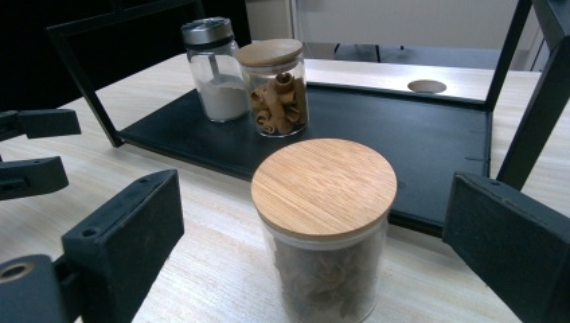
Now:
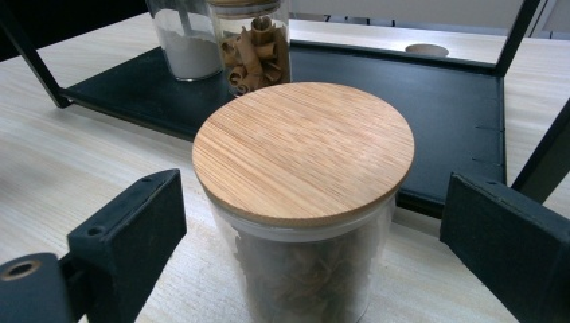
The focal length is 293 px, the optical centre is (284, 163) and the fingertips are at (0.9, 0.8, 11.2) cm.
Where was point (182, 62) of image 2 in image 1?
[215, 106]
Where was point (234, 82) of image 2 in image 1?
[260, 123]
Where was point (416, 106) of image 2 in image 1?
[415, 141]
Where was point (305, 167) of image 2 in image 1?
[325, 202]
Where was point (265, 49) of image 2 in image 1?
[286, 96]
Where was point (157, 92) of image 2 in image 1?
[196, 132]
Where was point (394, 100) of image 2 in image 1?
[396, 135]
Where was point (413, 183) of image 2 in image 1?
[411, 208]
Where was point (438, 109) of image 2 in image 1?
[434, 143]
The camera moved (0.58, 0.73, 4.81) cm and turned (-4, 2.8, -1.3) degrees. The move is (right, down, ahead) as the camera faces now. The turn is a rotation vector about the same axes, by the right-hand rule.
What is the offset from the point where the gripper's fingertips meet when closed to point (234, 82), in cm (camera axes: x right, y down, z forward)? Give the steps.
Match in image 1: (260, 123)
Lens distortion: small
Corrected for the turn = (260, 123) rotated by (4, -2.8, 1.3) degrees = (246, 101)
Parallax in y = 101 - 82 = 19 px
Pixels from centre = 101 - 163 = -62 px
Depth = (focal length * move down - pixels from centre * move ahead) / parallax = (293 * 0.73 - (-62) * 4.81) / 19 = (213.89 - (-298.22)) / 19 = 512.11 / 19 = 27.0 cm
Right of the camera = (x - centre x) * depth / focal length = (234 - 284) * 27.0 / 293 = -4.6 cm
Down from the camera = (y - centre y) * depth / focal length = (82 - 163) * 27.0 / 293 = -7.5 cm
From the fingertips = (right, down, depth) - fingertips = (-4.6, -7.5, 27.0) - (0.9, 0.8, 11.2) = (-5.5, -8.3, 15.8) cm
Between the fingers? no
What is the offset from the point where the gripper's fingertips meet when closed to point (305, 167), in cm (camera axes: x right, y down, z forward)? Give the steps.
Match in image 1: (325, 202)
Lens distortion: small
Corrected for the turn = (325, 202) rotated by (4, -2.8, 1.3) degrees = (310, 182)
Parallax in y = 182 - 167 = 15 px
Pixels from centre = 182 - 163 = 19 px
Depth = (focal length * move down - pixels from centre * move ahead) / parallax = (293 * 0.73 - 19 * 4.81) / 15 = (213.89 - 91.39) / 15 = 122.5 / 15 = 8.2 cm
Right of the camera = (x - centre x) * depth / focal length = (305 - 284) * 8.2 / 293 = 0.6 cm
Down from the camera = (y - centre y) * depth / focal length = (167 - 163) * 8.2 / 293 = 0.1 cm
From the fingertips = (right, down, depth) - fingertips = (0.6, 0.1, 8.2) - (0.9, 0.8, 11.2) = (-0.3, -0.7, -3.0) cm
Between the fingers? maybe
